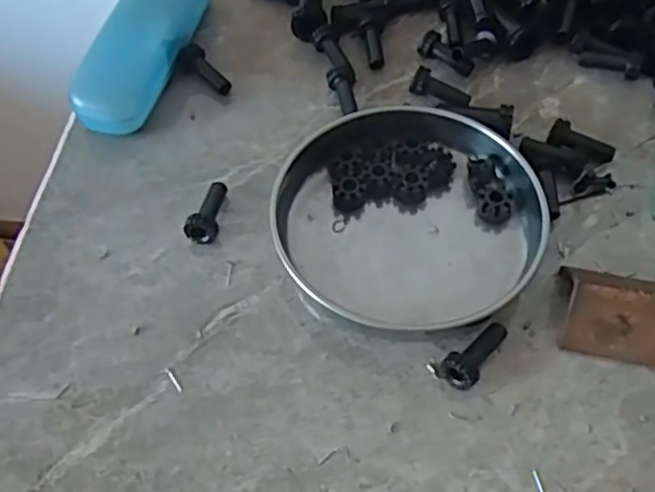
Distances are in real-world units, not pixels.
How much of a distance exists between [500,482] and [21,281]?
10.46 inches

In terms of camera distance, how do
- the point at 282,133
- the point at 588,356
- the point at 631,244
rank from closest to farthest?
the point at 588,356 → the point at 631,244 → the point at 282,133

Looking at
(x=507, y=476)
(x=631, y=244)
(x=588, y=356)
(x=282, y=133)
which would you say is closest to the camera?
(x=507, y=476)

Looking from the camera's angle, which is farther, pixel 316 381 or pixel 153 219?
pixel 153 219

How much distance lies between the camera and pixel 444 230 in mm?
378

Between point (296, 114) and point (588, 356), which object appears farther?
point (296, 114)

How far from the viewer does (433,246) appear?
1.216 feet

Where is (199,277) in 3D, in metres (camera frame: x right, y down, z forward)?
(-0.069, 0.017, 0.362)

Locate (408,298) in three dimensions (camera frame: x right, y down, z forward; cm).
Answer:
(4.2, 2.7, 34.8)

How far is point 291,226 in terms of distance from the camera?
37.7 cm

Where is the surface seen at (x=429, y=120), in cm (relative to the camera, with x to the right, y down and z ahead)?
(6.1, -7.5, 40.0)

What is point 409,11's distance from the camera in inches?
18.99

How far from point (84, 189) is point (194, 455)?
0.18 meters

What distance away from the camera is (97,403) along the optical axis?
1.059 ft

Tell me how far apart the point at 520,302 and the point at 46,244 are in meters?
0.26

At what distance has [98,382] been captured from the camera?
0.33 metres

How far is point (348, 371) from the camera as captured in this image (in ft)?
1.09

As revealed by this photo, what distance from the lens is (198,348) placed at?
33.9 cm

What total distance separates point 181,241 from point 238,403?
10.2cm

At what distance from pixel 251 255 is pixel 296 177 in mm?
52

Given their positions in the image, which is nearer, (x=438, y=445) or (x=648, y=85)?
(x=438, y=445)

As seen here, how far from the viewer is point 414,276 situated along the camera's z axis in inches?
14.11

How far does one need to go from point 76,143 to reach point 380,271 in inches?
8.25
